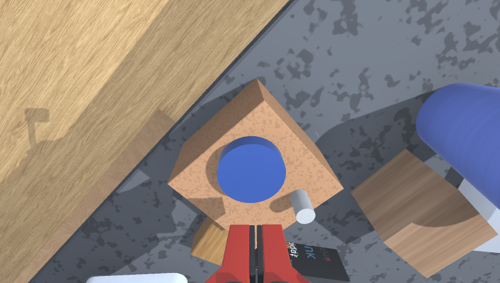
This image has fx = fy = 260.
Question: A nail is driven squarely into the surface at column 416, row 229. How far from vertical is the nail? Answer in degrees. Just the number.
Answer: 0

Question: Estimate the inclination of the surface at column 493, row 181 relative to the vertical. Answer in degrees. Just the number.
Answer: 6

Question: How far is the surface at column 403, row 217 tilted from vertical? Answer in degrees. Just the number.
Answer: 0

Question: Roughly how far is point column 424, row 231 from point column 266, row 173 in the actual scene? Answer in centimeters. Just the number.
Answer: 12.5

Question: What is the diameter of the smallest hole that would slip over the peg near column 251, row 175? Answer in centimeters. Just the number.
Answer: 3.8

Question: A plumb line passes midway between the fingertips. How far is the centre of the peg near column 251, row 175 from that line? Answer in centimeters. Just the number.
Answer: 1.3

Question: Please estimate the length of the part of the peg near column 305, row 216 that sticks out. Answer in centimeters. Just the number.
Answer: 1.8

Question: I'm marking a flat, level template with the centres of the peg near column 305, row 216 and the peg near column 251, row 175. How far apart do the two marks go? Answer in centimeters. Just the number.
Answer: 3.8

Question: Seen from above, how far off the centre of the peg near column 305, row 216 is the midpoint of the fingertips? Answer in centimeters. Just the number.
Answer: 3.1

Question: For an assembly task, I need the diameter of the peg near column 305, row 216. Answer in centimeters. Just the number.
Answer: 1.1

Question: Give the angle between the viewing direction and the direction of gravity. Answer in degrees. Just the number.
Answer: 26

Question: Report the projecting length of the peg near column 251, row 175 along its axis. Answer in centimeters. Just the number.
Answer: 1.0

